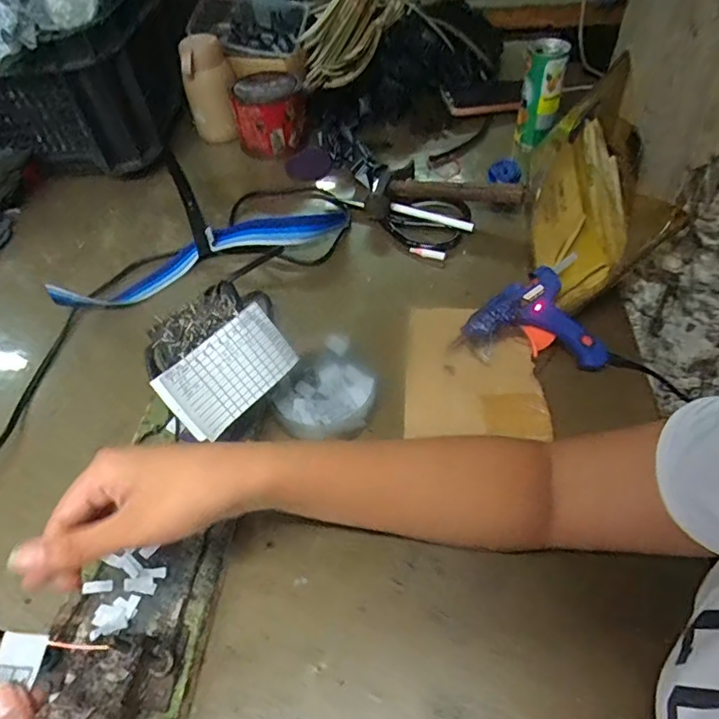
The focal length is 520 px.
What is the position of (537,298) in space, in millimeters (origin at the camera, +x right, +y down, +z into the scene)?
(167, -57, 491)

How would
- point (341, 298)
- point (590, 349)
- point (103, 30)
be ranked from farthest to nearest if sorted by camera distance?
point (103, 30) → point (341, 298) → point (590, 349)

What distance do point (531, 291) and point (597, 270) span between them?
67 mm

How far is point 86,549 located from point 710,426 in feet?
1.057

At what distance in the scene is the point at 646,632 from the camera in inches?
13.58

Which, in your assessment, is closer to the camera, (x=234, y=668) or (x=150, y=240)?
(x=234, y=668)

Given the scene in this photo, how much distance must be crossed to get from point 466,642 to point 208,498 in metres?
0.213

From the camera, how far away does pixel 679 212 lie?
0.445 meters

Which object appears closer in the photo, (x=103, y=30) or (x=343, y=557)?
(x=343, y=557)

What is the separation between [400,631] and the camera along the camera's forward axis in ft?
1.222

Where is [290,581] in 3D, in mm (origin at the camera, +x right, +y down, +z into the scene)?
(-52, 167, 395)

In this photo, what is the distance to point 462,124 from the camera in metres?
0.796

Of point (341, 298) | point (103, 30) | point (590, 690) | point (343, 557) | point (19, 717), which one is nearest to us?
point (19, 717)

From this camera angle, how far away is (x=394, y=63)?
0.855 meters

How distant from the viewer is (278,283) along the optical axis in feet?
1.997

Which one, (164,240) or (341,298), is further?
(164,240)

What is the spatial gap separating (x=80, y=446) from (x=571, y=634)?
43.2 cm

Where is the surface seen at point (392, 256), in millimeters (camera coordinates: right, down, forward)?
(40, -124, 630)

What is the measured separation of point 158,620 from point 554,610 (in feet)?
0.902

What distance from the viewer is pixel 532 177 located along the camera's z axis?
67.4 cm

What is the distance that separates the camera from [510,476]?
33.4 centimetres

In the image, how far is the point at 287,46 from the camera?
82.6cm

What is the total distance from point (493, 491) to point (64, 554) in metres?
0.244
